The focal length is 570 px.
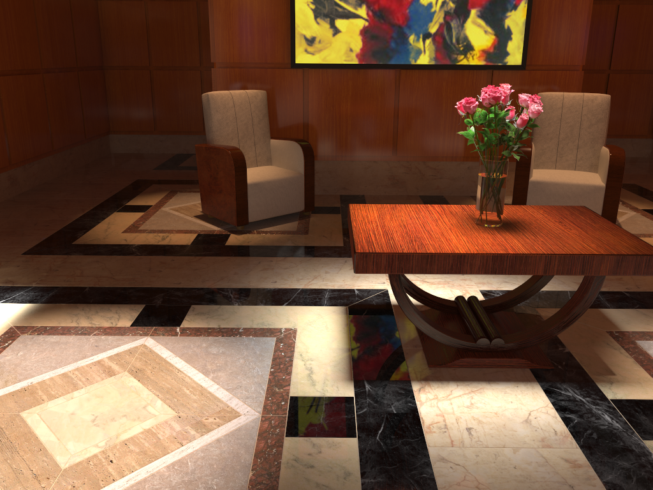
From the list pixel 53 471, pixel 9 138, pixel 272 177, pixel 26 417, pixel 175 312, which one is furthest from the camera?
pixel 9 138

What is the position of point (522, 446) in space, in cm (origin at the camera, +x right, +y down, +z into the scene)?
(65, 74, 187)

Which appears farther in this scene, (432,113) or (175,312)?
(432,113)

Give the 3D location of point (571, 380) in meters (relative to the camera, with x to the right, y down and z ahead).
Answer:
(0.98, 0.63, 2.25)

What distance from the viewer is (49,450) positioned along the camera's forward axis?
1.83m

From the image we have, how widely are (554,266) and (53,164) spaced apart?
5261 mm

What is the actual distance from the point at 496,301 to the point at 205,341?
138 cm

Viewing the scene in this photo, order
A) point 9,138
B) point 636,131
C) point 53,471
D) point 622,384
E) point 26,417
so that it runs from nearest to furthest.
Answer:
point 53,471
point 26,417
point 622,384
point 9,138
point 636,131

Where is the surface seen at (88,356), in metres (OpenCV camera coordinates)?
(-1.01, 0.57, 2.40)

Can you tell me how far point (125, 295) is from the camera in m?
3.02

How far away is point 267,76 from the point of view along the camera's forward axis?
490cm

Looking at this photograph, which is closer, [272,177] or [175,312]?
[175,312]

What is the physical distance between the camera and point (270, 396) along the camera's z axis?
6.99 feet

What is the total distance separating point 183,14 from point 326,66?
2898 mm

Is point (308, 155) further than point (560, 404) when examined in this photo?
Yes

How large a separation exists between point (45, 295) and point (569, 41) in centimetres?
443

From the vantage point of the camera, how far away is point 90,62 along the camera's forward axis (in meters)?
6.60

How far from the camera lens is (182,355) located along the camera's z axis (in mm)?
2415

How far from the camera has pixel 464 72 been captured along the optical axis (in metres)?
4.88

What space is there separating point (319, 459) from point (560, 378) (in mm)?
1078

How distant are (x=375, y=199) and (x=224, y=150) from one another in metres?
1.61

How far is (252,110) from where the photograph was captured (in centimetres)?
447

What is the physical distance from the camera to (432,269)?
6.92 feet
